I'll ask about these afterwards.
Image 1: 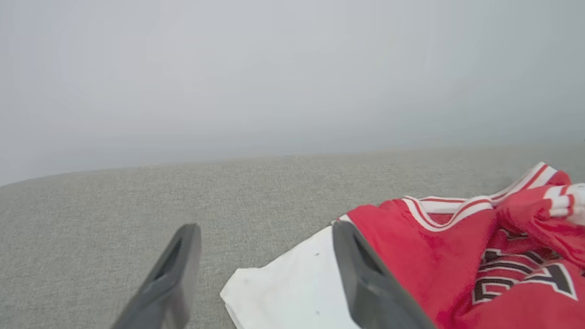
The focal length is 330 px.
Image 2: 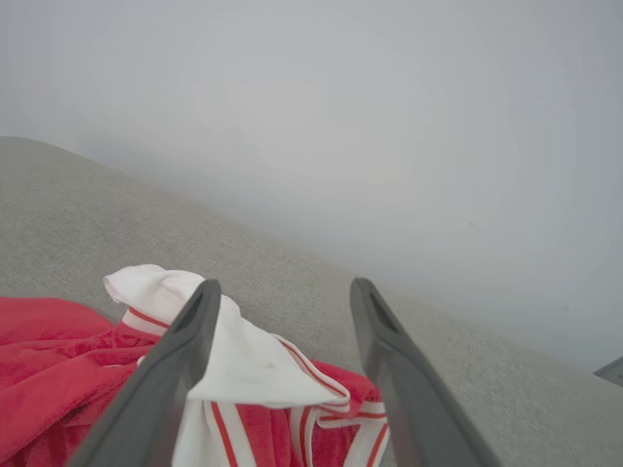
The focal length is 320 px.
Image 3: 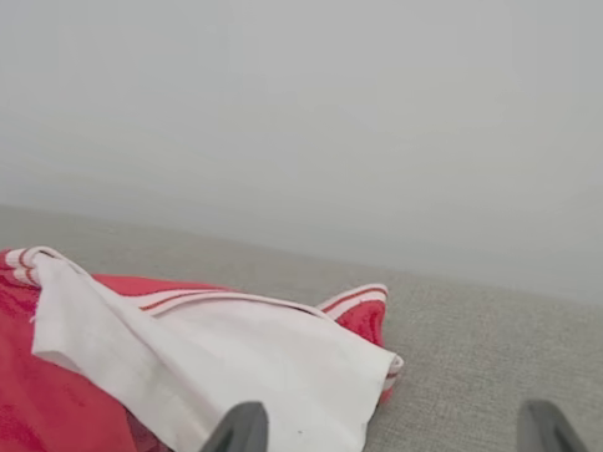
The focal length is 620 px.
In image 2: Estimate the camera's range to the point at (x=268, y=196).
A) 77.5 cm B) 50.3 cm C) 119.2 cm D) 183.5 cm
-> B) 50.3 cm
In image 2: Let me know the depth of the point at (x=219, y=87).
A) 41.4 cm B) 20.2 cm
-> A) 41.4 cm
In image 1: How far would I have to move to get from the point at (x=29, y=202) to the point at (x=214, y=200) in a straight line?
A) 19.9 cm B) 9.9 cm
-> A) 19.9 cm
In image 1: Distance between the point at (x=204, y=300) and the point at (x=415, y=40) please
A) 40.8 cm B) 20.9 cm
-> A) 40.8 cm
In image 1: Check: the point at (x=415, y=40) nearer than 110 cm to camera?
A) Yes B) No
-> A) Yes
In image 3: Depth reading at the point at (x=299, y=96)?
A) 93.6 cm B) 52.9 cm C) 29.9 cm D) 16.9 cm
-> B) 52.9 cm
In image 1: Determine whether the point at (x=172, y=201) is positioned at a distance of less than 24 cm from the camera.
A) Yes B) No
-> B) No
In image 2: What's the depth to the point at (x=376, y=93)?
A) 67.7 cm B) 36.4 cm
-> B) 36.4 cm
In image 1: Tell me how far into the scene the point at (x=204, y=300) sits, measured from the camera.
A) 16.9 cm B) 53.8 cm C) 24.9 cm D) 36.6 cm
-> C) 24.9 cm
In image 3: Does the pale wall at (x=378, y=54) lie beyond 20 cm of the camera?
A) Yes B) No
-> A) Yes
